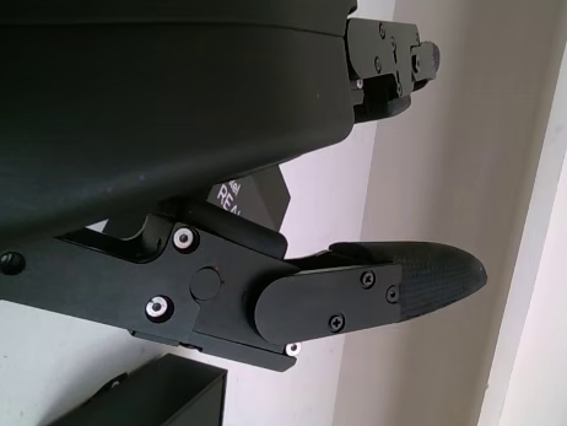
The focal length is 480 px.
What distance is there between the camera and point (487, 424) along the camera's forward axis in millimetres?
501

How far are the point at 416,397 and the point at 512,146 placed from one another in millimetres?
300

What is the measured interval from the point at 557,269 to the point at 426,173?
0.175 m

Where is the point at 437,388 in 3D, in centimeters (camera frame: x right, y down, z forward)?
(17.7, 20.2, 53.3)

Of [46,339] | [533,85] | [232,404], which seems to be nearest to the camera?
[46,339]

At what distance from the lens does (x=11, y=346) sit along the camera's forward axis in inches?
6.28

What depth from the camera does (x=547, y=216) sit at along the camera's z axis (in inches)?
17.69

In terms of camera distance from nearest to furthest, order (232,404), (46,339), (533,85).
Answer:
(46,339) < (232,404) < (533,85)

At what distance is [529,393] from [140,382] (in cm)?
48.9

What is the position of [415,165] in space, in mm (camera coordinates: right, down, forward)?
(139, -50, 503)

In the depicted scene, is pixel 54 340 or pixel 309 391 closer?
pixel 54 340

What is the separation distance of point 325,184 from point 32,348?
0.914 ft

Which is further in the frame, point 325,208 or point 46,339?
point 325,208

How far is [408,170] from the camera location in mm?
507

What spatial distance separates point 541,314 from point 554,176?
16.3cm

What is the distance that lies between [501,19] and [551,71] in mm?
70

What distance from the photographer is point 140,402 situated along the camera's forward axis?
7.80 inches

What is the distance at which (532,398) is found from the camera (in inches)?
20.80

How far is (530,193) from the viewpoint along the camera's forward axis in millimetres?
449

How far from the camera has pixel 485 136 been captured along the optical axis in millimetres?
475

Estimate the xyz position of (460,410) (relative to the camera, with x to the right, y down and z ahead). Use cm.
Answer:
(20.4, 22.7, 52.8)

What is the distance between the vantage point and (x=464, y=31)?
468 mm

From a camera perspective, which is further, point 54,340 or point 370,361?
point 370,361
